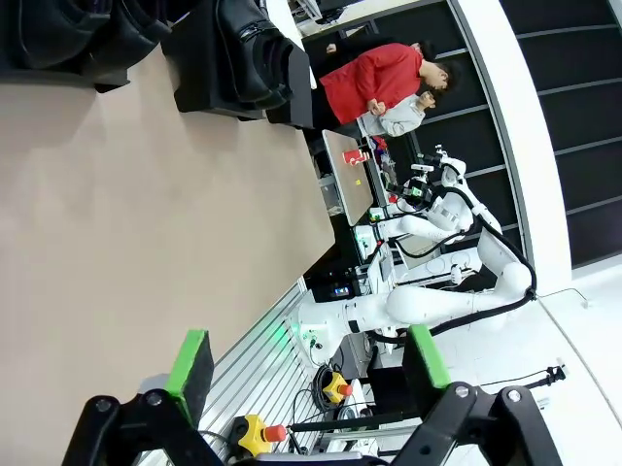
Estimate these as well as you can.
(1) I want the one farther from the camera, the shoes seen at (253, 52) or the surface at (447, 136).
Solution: The surface at (447, 136).
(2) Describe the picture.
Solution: A sideways view from a gripper with green-tipped fingers shows a beige tabletop with black shoes on dark stands, a white robot arm, and people in the background.
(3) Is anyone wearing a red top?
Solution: Yes, a person in the background is wearing a red top.
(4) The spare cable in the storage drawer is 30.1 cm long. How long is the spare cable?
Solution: 30.1 cm
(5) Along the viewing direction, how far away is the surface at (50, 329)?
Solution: 0.26 m.
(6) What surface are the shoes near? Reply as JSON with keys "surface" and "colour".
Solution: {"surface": "tabletop", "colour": "beige"}
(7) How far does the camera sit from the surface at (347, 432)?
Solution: 1.04 m.
